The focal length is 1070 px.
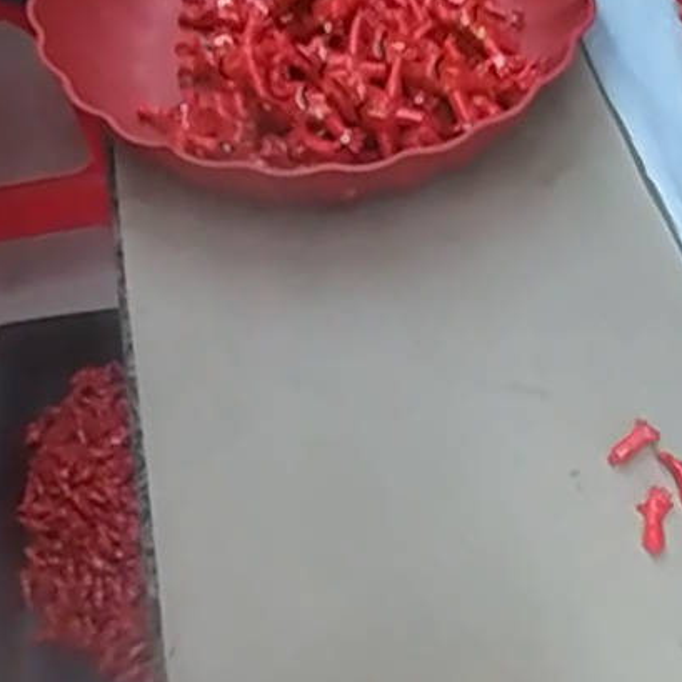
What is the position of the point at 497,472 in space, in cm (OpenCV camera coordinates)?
(5.6, 4.7, 38.6)

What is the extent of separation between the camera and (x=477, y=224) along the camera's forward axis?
1.460ft

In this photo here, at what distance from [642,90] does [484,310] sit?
0.133m

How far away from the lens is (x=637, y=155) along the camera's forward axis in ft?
1.475

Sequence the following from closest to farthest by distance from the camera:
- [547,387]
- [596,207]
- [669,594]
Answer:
[669,594] → [547,387] → [596,207]

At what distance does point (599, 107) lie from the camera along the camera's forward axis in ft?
1.535

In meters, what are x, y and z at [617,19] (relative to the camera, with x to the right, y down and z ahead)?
(0.127, -0.148, 0.484)

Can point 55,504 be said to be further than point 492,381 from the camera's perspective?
Yes

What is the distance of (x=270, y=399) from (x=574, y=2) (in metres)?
0.222

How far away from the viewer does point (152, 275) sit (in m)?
0.440

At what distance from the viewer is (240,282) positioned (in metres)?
0.426

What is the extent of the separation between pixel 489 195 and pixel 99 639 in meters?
0.789

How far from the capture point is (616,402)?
0.392 m

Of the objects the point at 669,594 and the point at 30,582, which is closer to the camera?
the point at 669,594

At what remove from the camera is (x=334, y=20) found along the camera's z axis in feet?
1.419

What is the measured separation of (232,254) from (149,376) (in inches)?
2.31

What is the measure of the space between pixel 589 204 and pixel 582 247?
0.023 m

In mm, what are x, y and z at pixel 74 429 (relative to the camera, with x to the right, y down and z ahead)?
(-289, 96, 1190)

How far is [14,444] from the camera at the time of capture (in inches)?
48.56

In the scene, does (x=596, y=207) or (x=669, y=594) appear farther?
(x=596, y=207)

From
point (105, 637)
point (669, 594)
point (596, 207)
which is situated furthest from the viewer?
point (105, 637)

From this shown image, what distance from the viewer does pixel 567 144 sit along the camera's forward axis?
46.3 cm

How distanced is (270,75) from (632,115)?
15.8 centimetres
